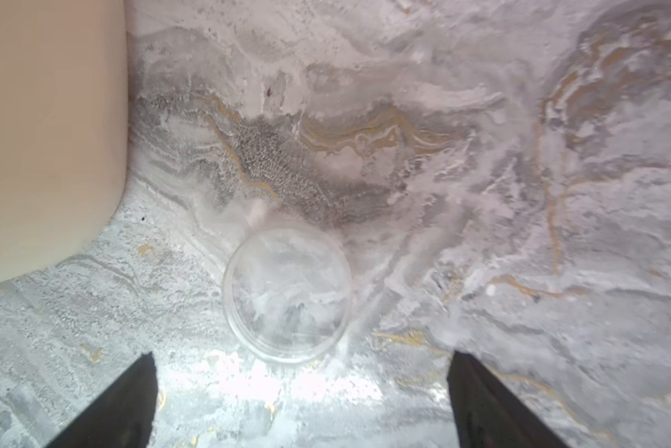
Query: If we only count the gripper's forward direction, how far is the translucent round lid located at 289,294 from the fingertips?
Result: 75 mm
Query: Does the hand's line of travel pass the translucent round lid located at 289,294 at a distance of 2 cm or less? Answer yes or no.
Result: no
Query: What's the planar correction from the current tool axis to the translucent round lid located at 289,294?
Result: left 7 mm, then down 44 mm
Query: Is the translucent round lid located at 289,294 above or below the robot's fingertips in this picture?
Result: above
